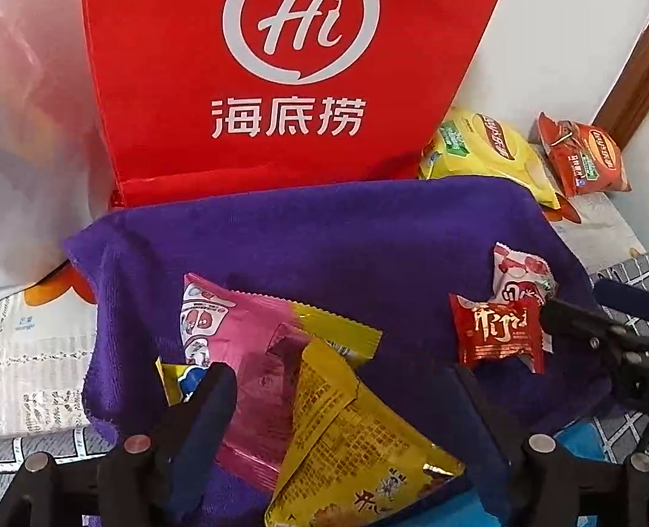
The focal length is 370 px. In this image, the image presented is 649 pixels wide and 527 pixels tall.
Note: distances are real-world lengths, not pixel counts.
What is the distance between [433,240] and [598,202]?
341mm

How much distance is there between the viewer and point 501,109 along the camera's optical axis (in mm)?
415

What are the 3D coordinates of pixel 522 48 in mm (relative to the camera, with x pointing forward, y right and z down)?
(343, 230, -257)

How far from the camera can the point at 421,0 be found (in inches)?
6.55

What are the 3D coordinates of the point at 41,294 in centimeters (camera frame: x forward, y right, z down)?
(20.6, -19.9, 2.0)

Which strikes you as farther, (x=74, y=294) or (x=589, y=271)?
(x=589, y=271)

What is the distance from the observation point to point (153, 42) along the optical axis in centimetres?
15.0

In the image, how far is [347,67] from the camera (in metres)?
0.197

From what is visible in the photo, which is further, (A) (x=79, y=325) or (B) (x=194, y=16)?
(A) (x=79, y=325)

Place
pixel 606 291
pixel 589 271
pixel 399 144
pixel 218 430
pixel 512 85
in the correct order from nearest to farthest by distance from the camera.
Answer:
pixel 218 430 < pixel 606 291 < pixel 399 144 < pixel 589 271 < pixel 512 85

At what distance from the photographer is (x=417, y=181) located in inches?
11.24

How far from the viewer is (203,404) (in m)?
0.089

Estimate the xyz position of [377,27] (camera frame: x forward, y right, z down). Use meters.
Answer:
(0.178, 0.029, -0.133)

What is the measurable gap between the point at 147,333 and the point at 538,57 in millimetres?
501

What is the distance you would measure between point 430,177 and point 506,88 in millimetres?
212

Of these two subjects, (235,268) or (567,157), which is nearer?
(235,268)

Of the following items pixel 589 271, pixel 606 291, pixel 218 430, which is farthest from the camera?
pixel 589 271

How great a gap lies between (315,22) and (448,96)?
0.108m

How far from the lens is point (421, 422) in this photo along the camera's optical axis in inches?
7.89

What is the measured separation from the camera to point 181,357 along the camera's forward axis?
0.646 ft

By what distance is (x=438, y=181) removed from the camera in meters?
0.293

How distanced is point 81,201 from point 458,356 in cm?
27.4

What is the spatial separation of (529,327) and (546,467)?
184mm
